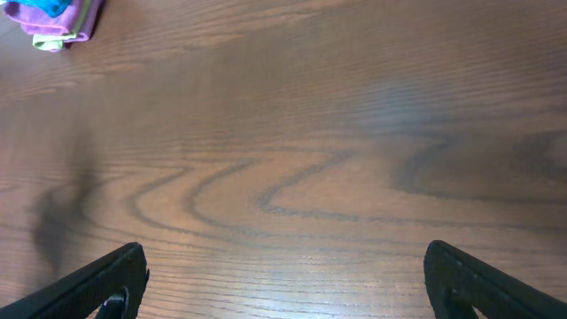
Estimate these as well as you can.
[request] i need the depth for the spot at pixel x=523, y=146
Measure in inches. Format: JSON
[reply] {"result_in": 8.9}
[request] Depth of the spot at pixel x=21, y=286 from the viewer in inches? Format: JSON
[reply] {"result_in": 16.1}
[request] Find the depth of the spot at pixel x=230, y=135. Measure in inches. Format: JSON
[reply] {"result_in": 13.4}
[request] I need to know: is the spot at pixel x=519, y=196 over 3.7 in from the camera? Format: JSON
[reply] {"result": true}
